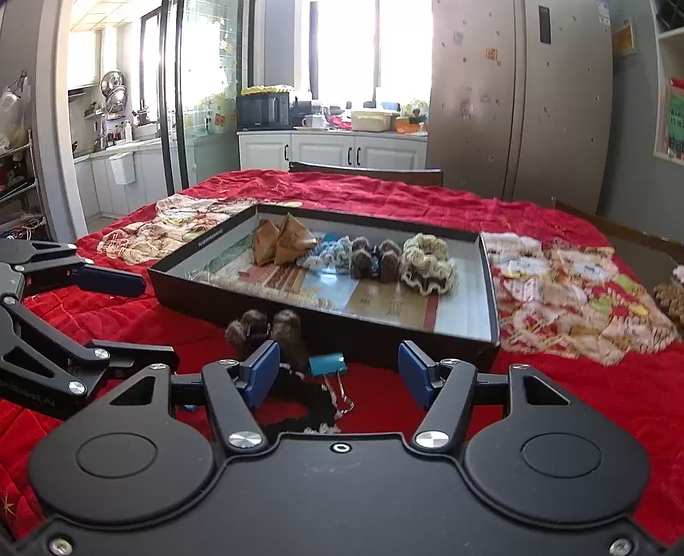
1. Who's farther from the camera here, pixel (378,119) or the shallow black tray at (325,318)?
The more distant is pixel (378,119).
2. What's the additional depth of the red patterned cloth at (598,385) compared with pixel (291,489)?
Roughly 145 millimeters farther from the camera.
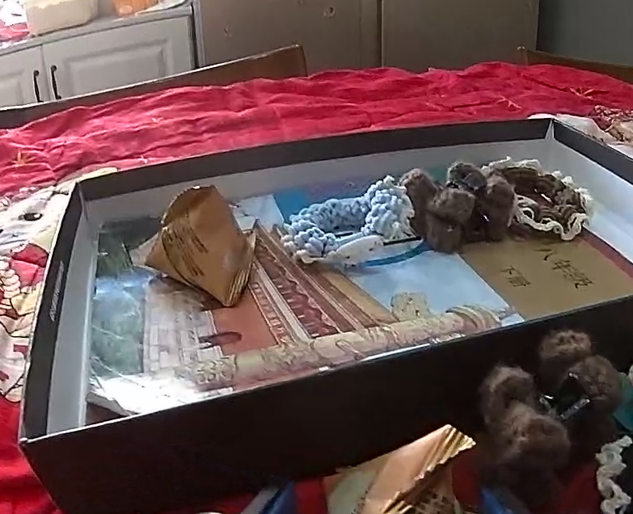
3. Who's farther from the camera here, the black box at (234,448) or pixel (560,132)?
The more distant is pixel (560,132).
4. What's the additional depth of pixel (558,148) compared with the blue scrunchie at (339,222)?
Roughly 75 millimeters farther from the camera.
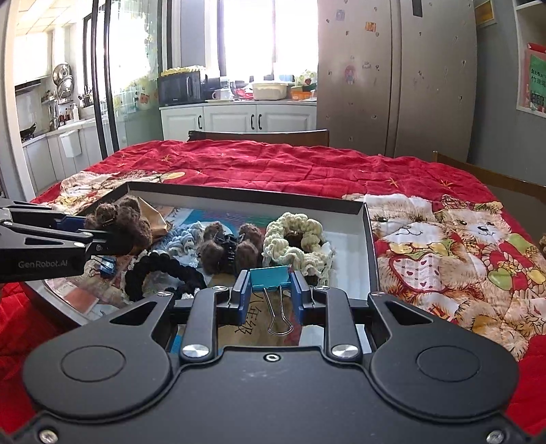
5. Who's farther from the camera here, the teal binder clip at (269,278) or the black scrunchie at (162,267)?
The more distant is the black scrunchie.
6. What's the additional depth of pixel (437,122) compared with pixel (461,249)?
Roughly 846 millimeters farther from the camera.
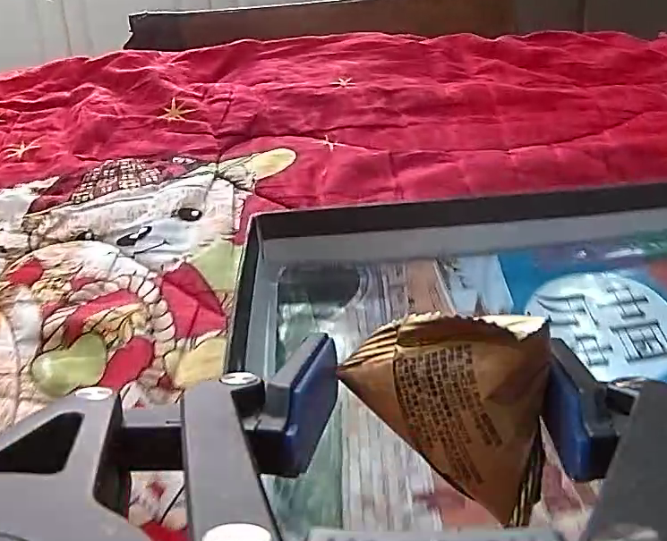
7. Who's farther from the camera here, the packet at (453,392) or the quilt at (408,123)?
The more distant is the quilt.
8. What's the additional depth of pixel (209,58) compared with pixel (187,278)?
Roughly 227 millimeters farther from the camera.
